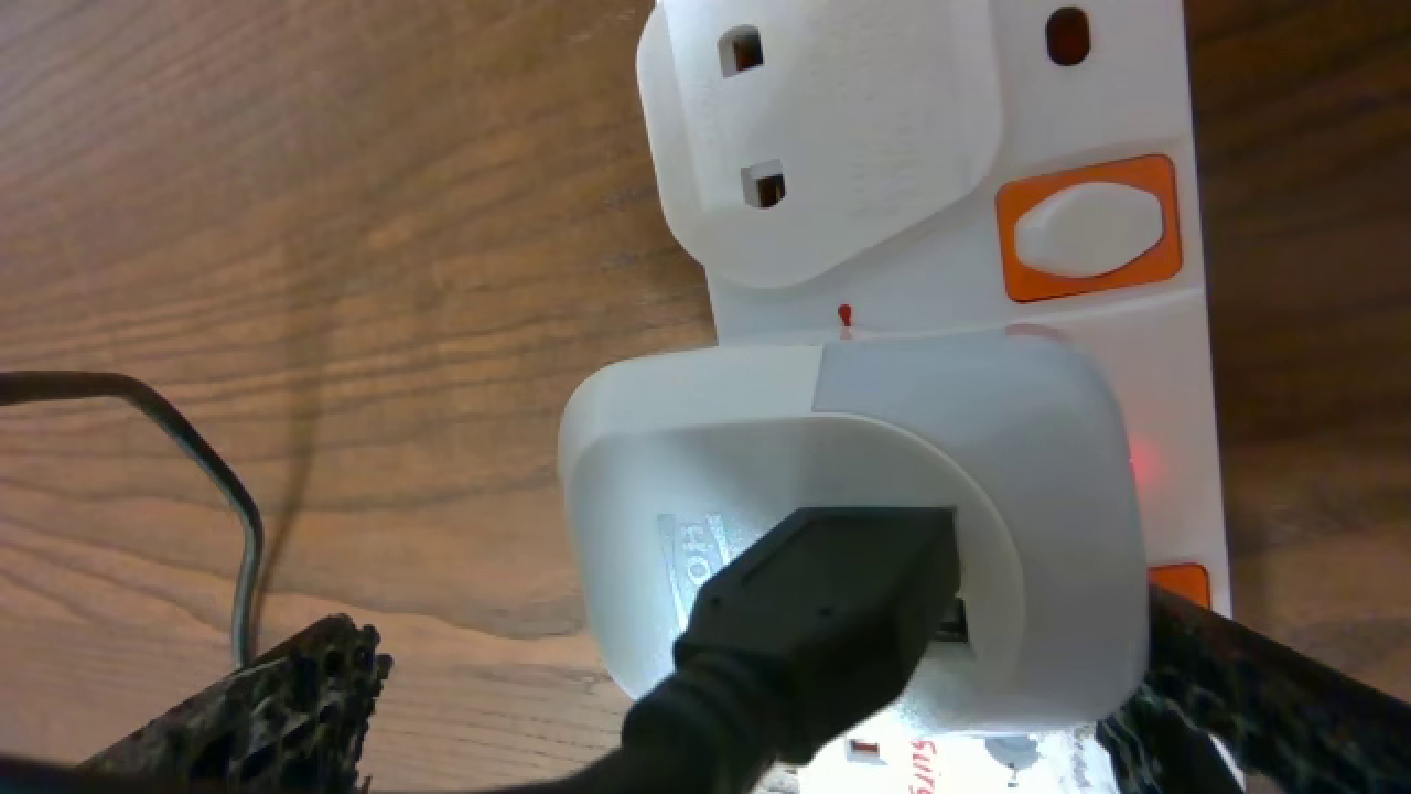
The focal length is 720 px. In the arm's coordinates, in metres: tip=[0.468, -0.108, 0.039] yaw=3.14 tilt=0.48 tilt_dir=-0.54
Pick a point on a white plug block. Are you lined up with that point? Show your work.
White plug block: at (739, 468)
Spot straight below the gripper: (697, 656)
Error right in the image ≈ 0.009 m
Error up in the image ≈ 0.029 m
Image right, in the arm's axes = (cos(yaw), sin(yaw)) = (cos(3.14), sin(3.14)) = (-1.000, 0.002)
Image up, in the arm's axes = (-sin(yaw), cos(yaw)) = (-0.002, -1.000)
Move = error right × image right + error up × image up = 0.009 × (-1.000, 0.002) + 0.029 × (-0.002, -1.000) = (-0.009, -0.029) m
Target = tip + move = (0.468, -0.108) + (-0.009, -0.029) = (0.459, -0.137) m
Length of the move = √((-0.009)² + (-0.029)²) = 0.030 m
Lined up (within 0.02 m)? 0.030 ≥ 0.02, so no
